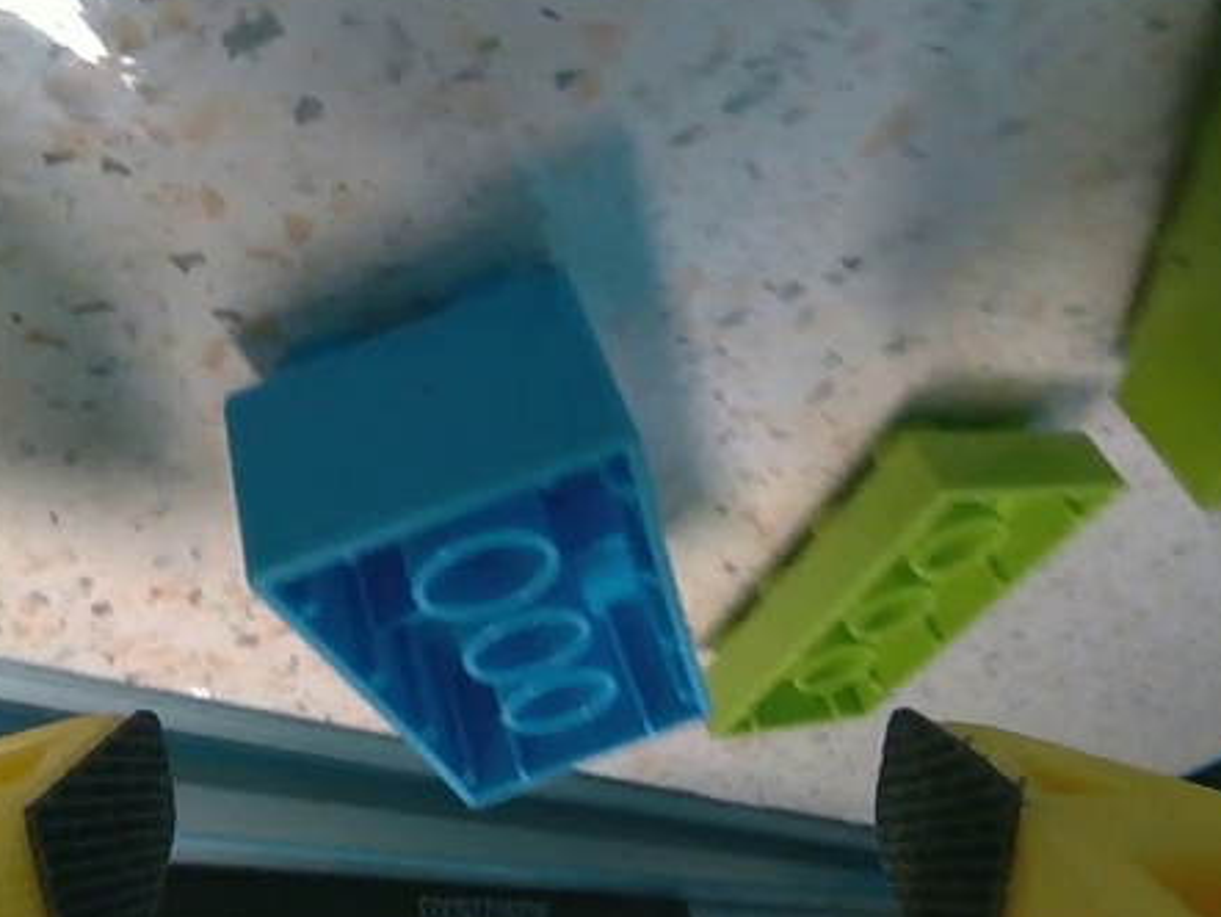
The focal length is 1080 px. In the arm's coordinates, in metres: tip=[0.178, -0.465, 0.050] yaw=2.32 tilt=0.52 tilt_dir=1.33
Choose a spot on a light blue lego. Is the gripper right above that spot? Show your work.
Light blue lego: at (457, 517)
Where the gripper would land: (483, 636)
Offset right in the image ~ -0.001 m
Offset up in the image ~ 0.017 m
Image right, in the arm's axes = (cos(yaw), sin(yaw)) = (cos(2.32), sin(2.32)) = (-0.681, 0.732)
Image up, in the arm's axes = (-sin(yaw), cos(yaw)) = (-0.732, -0.681)
Move = offset right * image right + offset up * image up = -0.001 * (-0.681, 0.732) + 0.017 * (-0.732, -0.681) = (-0.012, -0.012) m
Target = tip + move = (0.178, -0.465) + (-0.012, -0.012) = (0.166, -0.477) m
Length of the move = sqrt((-0.012)**2 + (-0.012)**2) = 0.017 m
Lined up (within 0.02 m)? 0.017 < 0.02, so yes
